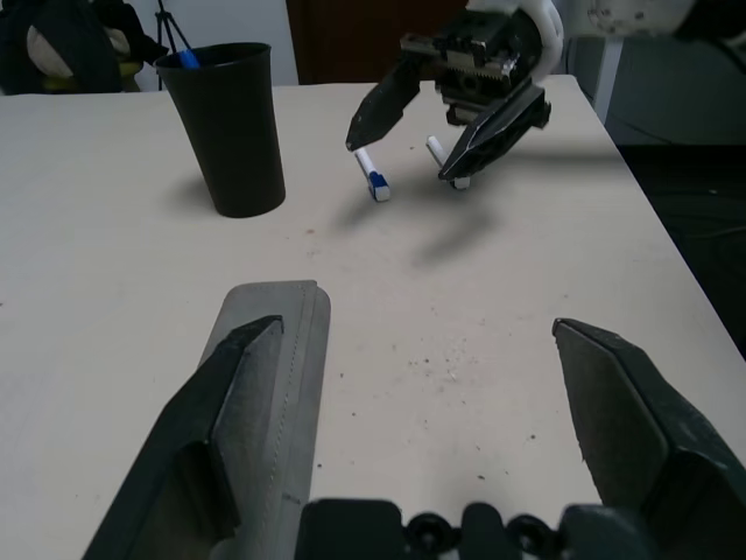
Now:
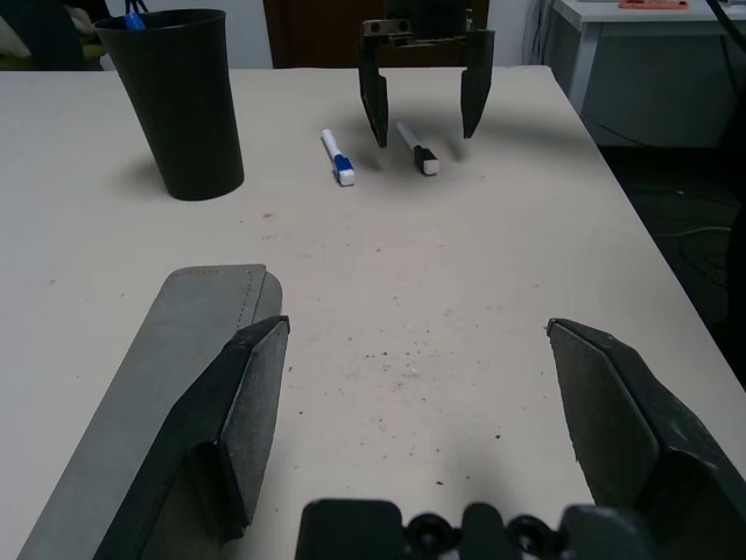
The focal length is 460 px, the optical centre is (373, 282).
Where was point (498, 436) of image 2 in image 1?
[533, 437]
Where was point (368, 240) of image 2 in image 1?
[406, 255]
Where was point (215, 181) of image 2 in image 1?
[259, 200]
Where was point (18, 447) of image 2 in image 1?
[111, 443]
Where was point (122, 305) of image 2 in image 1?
[186, 317]
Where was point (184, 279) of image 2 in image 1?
[244, 295]
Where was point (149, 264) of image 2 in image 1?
[206, 279]
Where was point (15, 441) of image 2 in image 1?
[108, 438]
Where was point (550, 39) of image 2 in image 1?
[573, 44]
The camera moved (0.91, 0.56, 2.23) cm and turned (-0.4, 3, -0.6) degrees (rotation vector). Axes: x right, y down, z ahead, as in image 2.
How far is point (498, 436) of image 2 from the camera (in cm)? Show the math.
Match in image 1: (533, 437)
Lens distortion: small
With the camera's turn undone = (533, 437) rotated by (0.4, -3, 0.6) degrees = (505, 432)
Parallax in x = 505 − 498 = 7 px, too small to triangulate
Depth ≈ 18.0 cm
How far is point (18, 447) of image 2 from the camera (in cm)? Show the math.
Match in image 1: (111, 443)
Lens distortion: small
With the camera's turn undone = (111, 443) rotated by (0.4, -3, 0.6) degrees = (77, 442)
Parallax in x = 77 − 18 = 59 px
Pixels from centre = 77 − 373 = -296 px
Depth = (focal length × move right − pixels from centre × move ahead) ÷ parallax = (460 × 0.91 − (-296) × 2.23) ÷ 59 = (418.6 − (-660.08)) ÷ 59 = 1078.68 ÷ 59 = 18.3 cm
